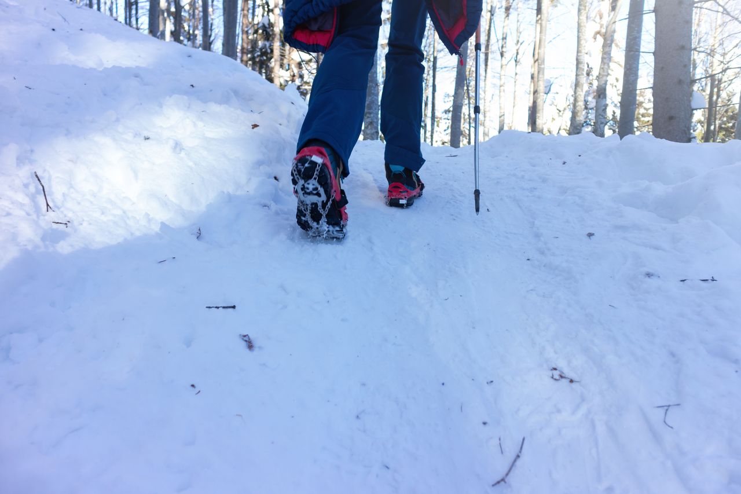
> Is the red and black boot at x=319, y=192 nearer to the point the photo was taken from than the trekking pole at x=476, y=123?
yes
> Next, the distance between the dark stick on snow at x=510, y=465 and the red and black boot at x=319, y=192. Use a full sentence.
The direct distance between the dark stick on snow at x=510, y=465 and the red and black boot at x=319, y=192 works out to 781 millimetres.
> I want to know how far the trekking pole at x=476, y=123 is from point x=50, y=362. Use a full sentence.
Going straight from the trekking pole at x=476, y=123 to point x=50, y=362 covers 1549 millimetres.
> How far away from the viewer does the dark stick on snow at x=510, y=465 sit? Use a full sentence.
Seen from the camera, the dark stick on snow at x=510, y=465 lies at a depth of 904 millimetres.
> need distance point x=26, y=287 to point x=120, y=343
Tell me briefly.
The estimated distance from point x=120, y=343 to point x=26, y=287 is 234 millimetres.
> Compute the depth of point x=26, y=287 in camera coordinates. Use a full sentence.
Relative to the camera, point x=26, y=287 sits at a depth of 968 millimetres.
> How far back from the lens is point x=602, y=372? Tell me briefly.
Point x=602, y=372 is at a depth of 1018 millimetres.
